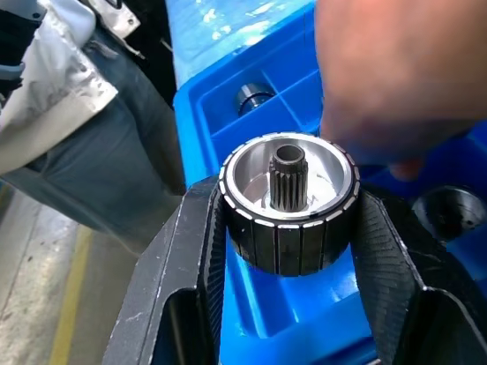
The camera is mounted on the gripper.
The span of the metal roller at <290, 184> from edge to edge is 3.2 cm.
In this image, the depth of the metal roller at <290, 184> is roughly 8.1 cm.
